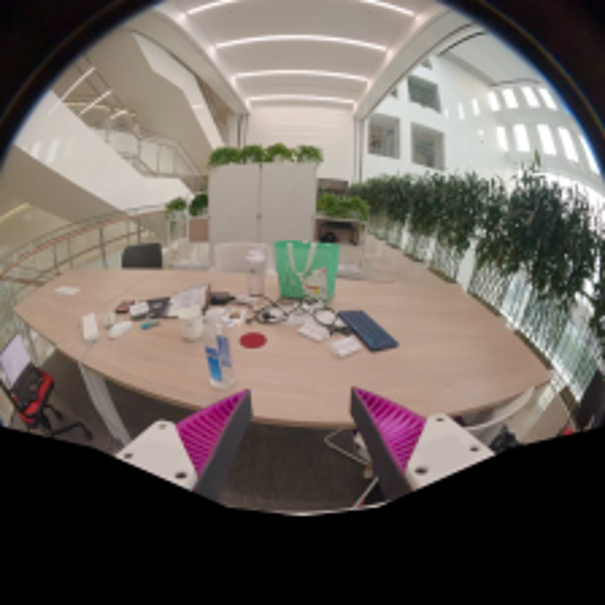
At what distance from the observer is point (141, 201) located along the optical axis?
3.630 meters

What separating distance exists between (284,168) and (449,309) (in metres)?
2.875

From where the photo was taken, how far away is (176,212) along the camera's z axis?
317.3 centimetres

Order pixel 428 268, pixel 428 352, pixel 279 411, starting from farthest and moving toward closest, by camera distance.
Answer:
pixel 428 268 → pixel 428 352 → pixel 279 411

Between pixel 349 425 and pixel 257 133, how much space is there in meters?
7.762

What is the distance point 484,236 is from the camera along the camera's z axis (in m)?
2.069

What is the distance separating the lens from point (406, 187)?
145.00 inches

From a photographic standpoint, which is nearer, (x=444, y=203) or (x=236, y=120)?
(x=444, y=203)

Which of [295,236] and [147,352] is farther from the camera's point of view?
[295,236]

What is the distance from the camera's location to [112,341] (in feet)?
2.121

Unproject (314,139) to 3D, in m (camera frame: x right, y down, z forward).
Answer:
(0.316, -4.817, 5.800)

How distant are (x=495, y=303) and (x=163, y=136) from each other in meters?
7.458

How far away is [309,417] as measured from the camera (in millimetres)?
494

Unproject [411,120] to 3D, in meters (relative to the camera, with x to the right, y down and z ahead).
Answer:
(2.624, -4.402, 3.932)

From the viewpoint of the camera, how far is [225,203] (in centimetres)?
314.6

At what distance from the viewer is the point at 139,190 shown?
3.480 meters

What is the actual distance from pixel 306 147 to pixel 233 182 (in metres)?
1.193

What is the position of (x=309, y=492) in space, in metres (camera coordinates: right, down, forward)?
(0.033, 1.192, 1.095)

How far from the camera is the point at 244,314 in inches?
36.75

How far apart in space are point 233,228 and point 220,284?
2402 mm

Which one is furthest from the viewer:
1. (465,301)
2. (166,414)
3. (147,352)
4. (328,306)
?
(166,414)

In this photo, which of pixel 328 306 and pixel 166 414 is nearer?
pixel 328 306

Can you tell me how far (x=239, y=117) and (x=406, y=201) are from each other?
5.887 meters
